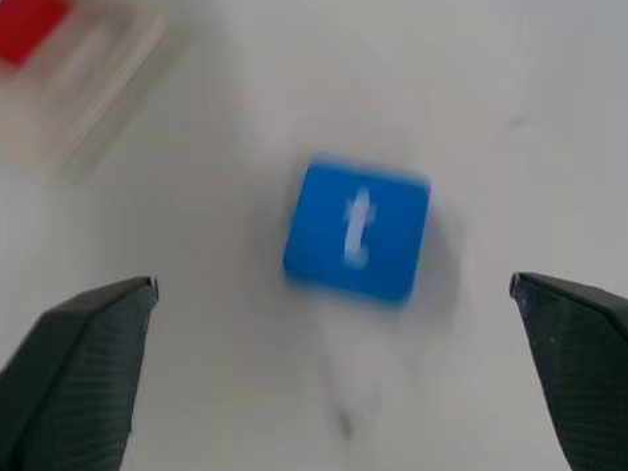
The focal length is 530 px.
camera to the spot at pixel column 583, row 297 distance pls
Answer in a sentence.
Seen from the camera, the spot at pixel column 583, row 297 lies at a depth of 0.082 metres.
Check which of the spot at pixel column 229, row 60 and the spot at pixel column 409, row 306 is farther from the camera. Answer in a sentence.
In terms of distance to the camera, between the spot at pixel column 229, row 60 and the spot at pixel column 409, row 306 the larger belongs to the spot at pixel column 229, row 60.
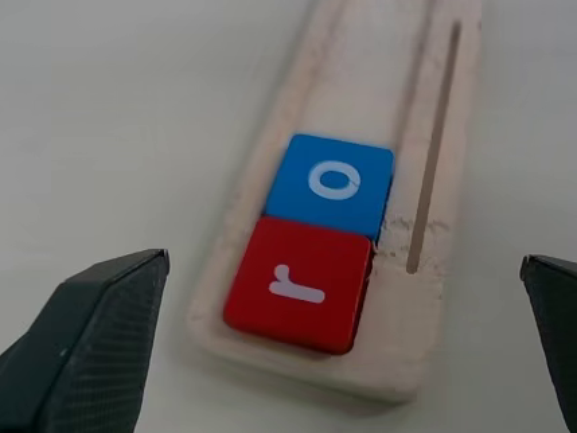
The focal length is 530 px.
camera to the spot at pixel column 53, row 363 distance pls
Answer in a sentence.
Seen from the camera, the spot at pixel column 53, row 363 lies at a depth of 0.062 metres.
Check which of the spot at pixel column 406, row 174 and the spot at pixel column 363, row 10 is farther from the camera. Answer in a sentence.
In terms of distance to the camera, between the spot at pixel column 406, row 174 and the spot at pixel column 363, row 10 the larger belongs to the spot at pixel column 363, row 10.
